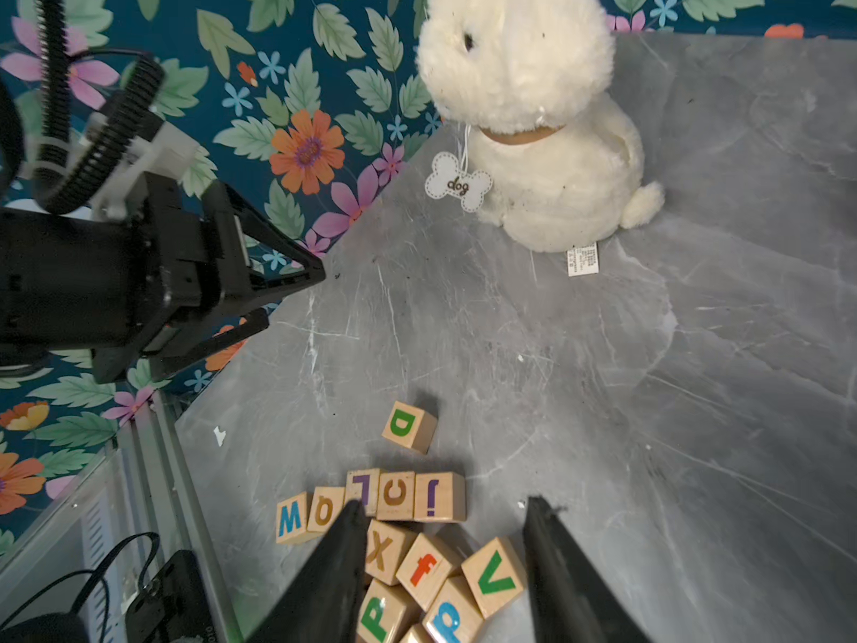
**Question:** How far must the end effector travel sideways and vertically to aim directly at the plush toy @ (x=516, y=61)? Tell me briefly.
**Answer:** 38 millimetres right and 112 millimetres up, roughly.

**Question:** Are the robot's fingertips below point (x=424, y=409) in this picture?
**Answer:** Yes.

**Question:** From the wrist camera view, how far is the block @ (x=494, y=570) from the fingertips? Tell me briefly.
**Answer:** 157 millimetres in a straight line.

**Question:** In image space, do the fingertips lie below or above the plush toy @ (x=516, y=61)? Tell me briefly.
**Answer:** The fingertips appear below the plush toy @ (x=516, y=61) in the picture.

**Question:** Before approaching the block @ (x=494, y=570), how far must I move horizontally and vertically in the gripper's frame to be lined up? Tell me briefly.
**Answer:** Go 35 millimetres right and 138 millimetres down.

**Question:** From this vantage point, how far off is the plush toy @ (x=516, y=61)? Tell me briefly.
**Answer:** Approximately 174 millimetres.

